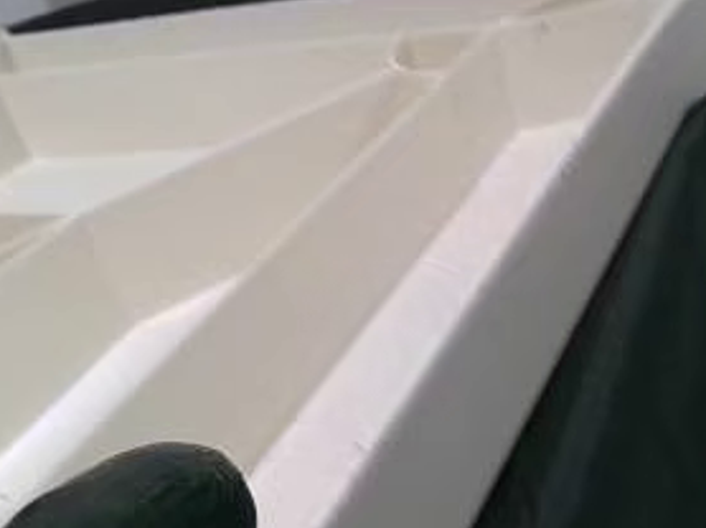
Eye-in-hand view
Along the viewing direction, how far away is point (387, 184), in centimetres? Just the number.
21.2
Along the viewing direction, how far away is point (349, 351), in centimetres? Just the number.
18.3
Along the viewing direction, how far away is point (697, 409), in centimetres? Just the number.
16.7
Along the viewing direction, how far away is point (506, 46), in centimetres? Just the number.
27.1
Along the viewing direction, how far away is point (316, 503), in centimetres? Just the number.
12.9
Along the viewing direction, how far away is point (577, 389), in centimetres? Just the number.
18.0
